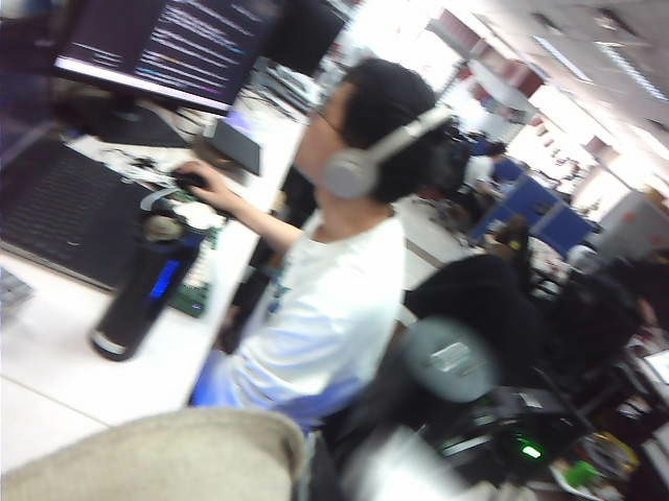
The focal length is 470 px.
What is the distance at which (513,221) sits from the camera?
408.6 cm

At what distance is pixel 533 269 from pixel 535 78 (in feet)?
11.89

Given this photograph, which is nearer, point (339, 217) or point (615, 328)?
point (339, 217)

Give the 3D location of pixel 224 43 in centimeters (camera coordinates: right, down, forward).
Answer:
(-32.4, -56.8, 129.5)

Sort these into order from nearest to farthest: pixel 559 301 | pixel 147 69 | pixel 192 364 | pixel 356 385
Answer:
pixel 192 364 < pixel 356 385 < pixel 147 69 < pixel 559 301

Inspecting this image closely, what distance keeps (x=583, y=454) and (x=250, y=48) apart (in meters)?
2.56

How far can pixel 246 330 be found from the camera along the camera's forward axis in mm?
1089

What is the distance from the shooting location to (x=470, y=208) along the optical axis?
635.4 centimetres

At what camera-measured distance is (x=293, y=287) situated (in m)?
0.91

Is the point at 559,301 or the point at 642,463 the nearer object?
the point at 642,463

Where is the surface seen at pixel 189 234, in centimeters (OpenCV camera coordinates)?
(-19.3, -2.2, 59.6)

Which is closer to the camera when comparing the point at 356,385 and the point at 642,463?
the point at 356,385

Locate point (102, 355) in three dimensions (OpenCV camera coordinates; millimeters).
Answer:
(-339, 146, 672)

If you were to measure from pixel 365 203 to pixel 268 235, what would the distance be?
45.4 centimetres

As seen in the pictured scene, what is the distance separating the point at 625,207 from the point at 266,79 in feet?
18.18

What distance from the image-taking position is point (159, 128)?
1.39 metres

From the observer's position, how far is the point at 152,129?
1.35 meters

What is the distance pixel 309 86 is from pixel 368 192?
2905 millimetres

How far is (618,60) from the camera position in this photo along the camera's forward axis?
17.791 ft

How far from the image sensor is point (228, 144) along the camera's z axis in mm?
1492

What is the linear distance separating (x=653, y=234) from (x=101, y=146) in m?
7.03

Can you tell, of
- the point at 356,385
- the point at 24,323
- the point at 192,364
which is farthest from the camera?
the point at 356,385

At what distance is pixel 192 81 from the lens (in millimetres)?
1307
